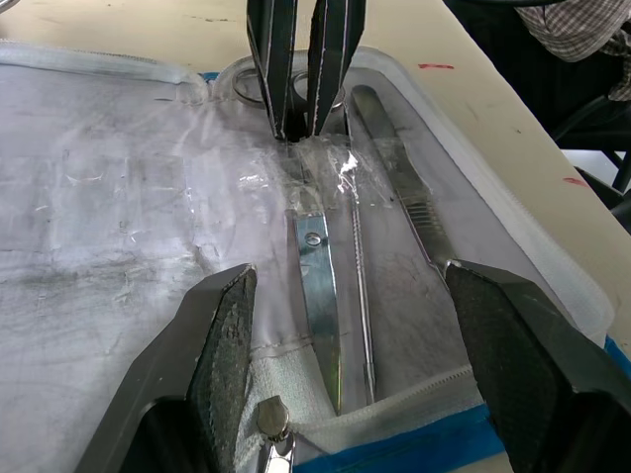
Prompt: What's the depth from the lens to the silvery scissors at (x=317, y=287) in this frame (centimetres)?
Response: around 10.2 cm

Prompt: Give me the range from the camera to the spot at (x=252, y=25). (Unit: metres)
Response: around 0.126 m

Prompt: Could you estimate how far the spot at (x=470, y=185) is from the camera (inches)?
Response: around 5.4 in

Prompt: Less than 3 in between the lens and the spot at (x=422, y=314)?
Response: no

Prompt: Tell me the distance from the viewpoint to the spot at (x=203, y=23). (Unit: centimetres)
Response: around 21.7 cm

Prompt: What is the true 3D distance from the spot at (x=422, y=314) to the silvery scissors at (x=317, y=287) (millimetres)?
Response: around 28 mm

